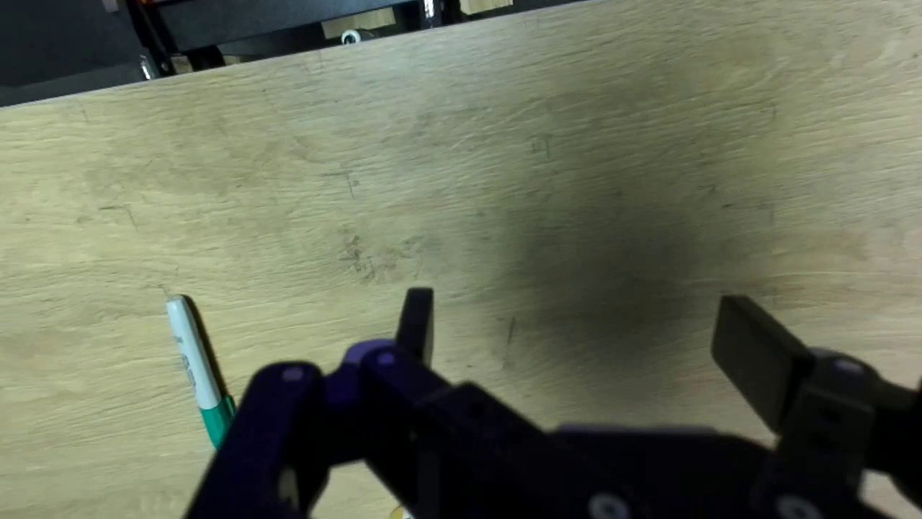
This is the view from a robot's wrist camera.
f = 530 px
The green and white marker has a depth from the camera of 39 centimetres.
